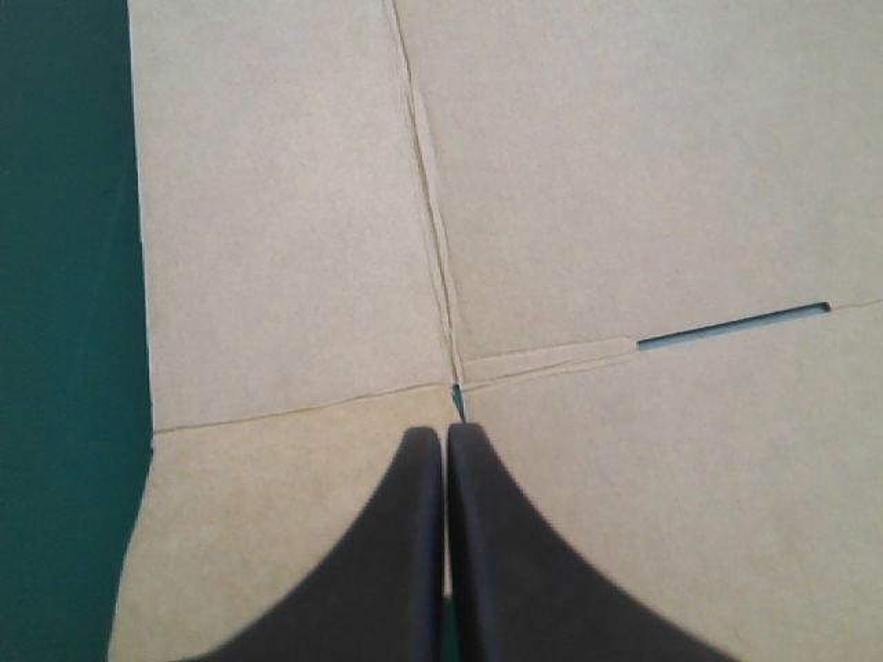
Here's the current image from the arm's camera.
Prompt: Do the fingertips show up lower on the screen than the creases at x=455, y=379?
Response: Yes.

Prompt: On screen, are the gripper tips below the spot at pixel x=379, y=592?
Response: No.

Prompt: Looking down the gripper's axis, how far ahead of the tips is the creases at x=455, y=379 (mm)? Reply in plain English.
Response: That'd be 88 mm.

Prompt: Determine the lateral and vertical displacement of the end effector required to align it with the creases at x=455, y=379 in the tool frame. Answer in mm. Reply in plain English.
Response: You'd move 5 mm right and 27 mm down.

